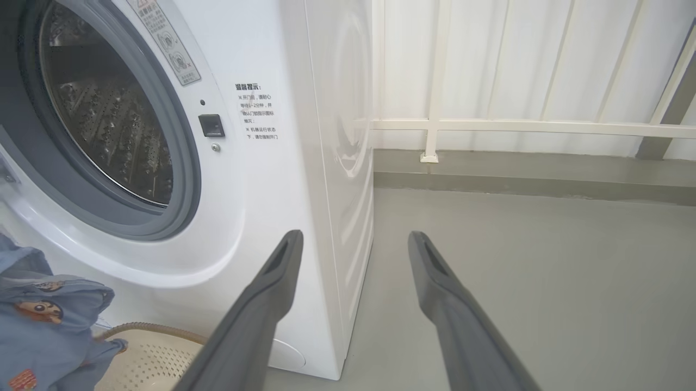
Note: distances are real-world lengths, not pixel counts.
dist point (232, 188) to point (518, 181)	0.951 m
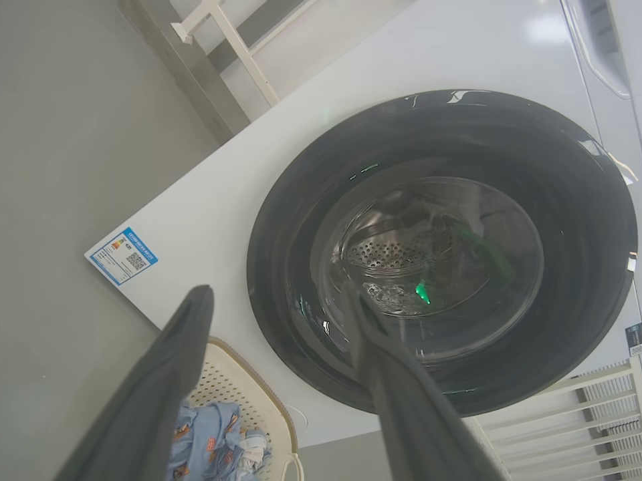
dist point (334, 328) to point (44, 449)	0.392 m
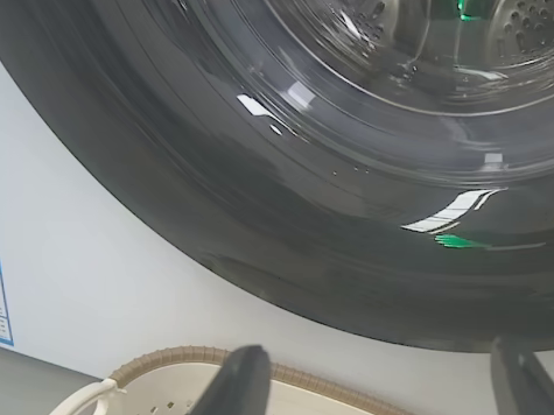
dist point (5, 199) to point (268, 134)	0.195 m
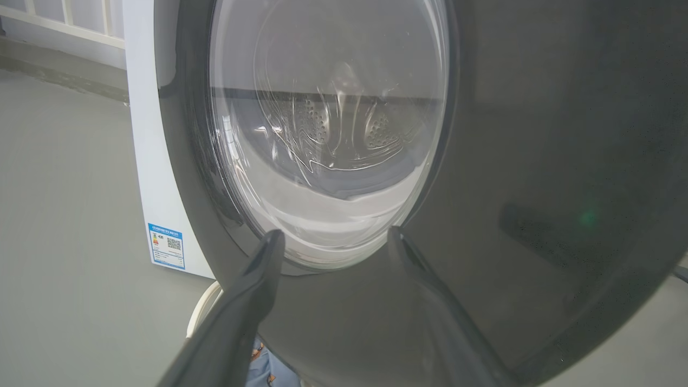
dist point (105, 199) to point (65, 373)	0.433 m
